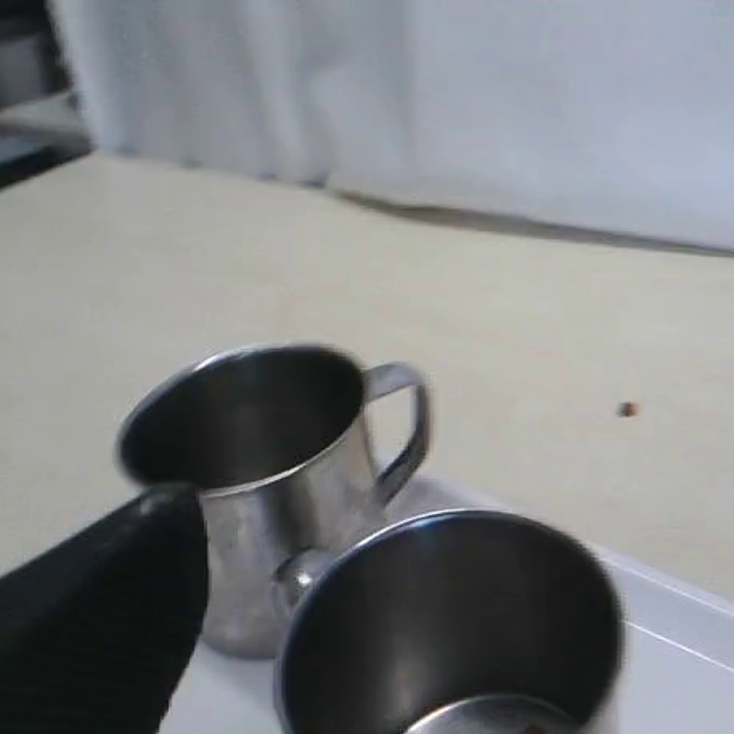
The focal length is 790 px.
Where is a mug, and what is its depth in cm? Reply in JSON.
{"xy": [458, 643], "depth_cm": 23.7}
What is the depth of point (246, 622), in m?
0.273
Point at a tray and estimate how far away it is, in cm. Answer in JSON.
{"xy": [718, 691], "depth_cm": 25.2}
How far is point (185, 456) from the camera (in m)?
0.294
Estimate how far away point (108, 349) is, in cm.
49.3
